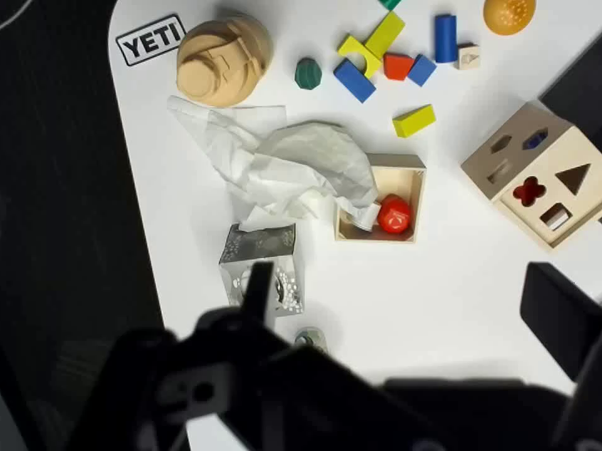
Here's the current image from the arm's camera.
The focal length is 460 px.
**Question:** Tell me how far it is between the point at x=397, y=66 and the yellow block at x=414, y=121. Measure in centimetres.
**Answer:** 9.3

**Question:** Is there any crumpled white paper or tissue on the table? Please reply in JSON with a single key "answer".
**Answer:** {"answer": "yes"}

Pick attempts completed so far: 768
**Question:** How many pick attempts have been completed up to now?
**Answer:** So far, 768 pick attempts have been completed.

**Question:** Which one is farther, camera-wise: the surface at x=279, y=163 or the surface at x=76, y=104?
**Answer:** surface at x=76, y=104

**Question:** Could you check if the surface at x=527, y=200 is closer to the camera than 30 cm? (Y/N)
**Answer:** N

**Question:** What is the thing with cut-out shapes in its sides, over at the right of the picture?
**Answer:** It is a wooden shape-sorter box.

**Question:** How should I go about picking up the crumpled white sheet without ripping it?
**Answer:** Pinch a bunched-up fold gently and lift it slowly, so that the thin material doesn't tear or drag other things along.

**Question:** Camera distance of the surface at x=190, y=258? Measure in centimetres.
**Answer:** 83.5

